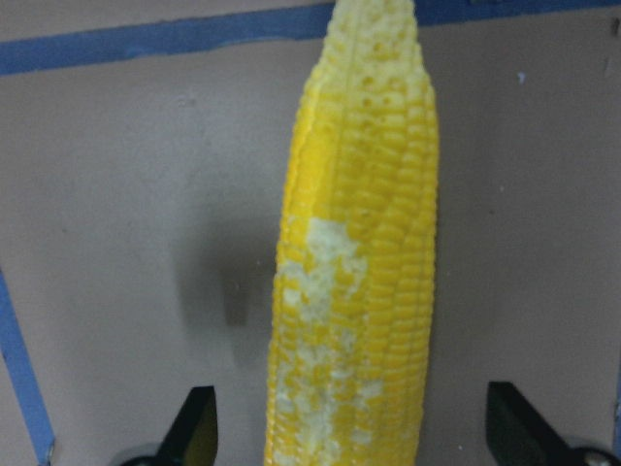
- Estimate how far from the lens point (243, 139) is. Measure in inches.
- Roughly 6.0 inches
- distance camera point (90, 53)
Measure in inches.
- Roughly 5.7 inches
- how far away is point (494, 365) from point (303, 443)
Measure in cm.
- Roughly 8.9 centimetres
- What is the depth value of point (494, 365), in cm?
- Roughly 17.9 centimetres
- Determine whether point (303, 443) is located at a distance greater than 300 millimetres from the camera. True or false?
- False
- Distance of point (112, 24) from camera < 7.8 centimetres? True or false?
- False
